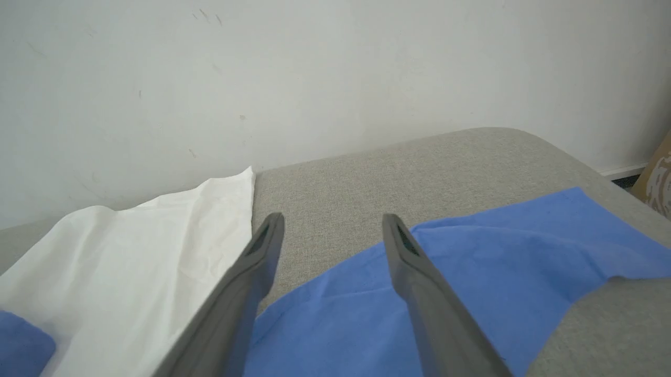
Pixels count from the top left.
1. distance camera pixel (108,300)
Estimated at 22.7 cm.
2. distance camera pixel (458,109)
Estimated at 51.0 cm.
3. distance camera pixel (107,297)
Estimated at 23.1 cm.
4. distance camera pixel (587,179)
Estimated at 27.0 cm.
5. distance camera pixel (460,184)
Estimated at 28.1 cm.
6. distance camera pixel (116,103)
Estimated at 43.6 cm.
